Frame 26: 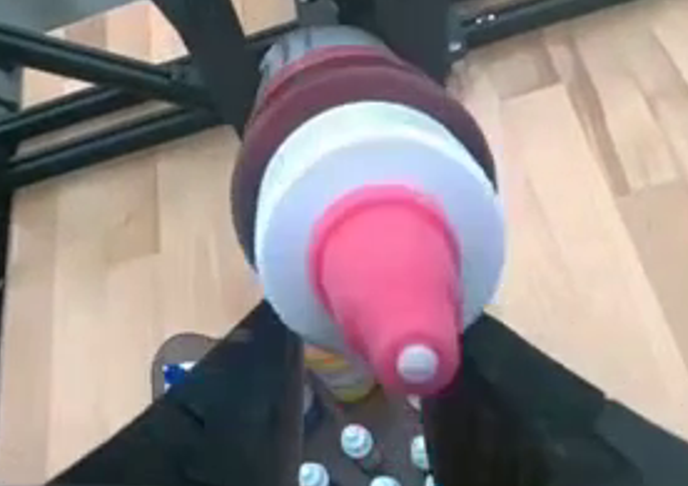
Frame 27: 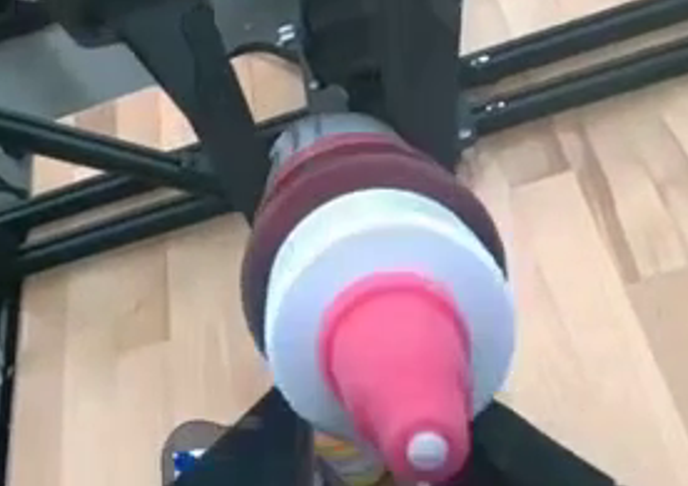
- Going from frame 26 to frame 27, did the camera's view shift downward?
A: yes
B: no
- B: no
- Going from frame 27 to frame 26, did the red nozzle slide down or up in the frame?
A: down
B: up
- B: up
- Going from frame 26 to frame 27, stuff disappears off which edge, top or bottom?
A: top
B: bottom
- B: bottom
